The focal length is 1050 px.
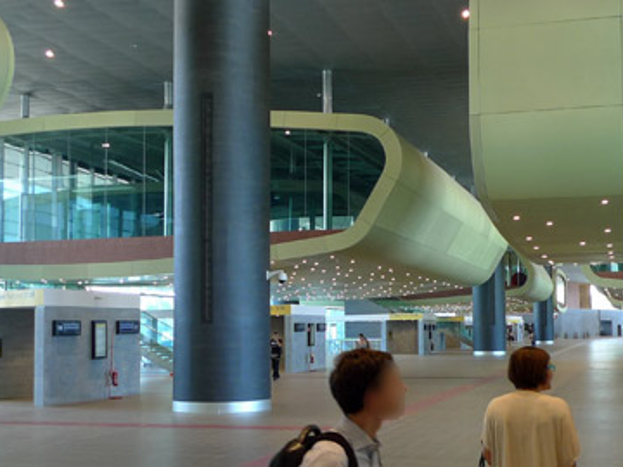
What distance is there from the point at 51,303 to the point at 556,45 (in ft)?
39.5

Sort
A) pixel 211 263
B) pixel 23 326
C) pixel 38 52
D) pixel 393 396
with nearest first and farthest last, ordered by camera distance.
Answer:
pixel 393 396
pixel 211 263
pixel 23 326
pixel 38 52

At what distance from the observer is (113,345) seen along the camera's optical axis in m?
25.4

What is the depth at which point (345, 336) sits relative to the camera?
233ft

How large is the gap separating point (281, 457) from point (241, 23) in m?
19.0

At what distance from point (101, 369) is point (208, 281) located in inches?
213

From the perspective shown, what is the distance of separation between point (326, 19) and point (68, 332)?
485 inches

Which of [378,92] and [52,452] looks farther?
[378,92]

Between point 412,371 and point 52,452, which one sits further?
point 412,371

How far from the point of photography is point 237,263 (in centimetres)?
2059

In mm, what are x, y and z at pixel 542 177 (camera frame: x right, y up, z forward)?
(4070, 991, 18395)

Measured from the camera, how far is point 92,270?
36.7 meters

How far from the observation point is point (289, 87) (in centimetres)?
3869

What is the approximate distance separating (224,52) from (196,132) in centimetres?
167

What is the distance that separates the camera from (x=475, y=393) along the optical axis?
2514cm

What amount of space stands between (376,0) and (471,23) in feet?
37.0

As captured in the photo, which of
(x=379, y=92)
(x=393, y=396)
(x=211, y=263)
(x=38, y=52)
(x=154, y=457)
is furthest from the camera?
(x=379, y=92)

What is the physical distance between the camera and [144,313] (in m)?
36.7

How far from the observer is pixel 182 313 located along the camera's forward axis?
67.9 feet

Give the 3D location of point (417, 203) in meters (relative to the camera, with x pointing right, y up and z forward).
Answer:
(3.61, 1.03, 35.60)

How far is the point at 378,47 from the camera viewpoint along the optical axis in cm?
3310

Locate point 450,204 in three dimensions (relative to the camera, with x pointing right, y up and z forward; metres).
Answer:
(5.44, 1.12, 40.94)

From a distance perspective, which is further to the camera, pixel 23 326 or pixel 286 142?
pixel 286 142
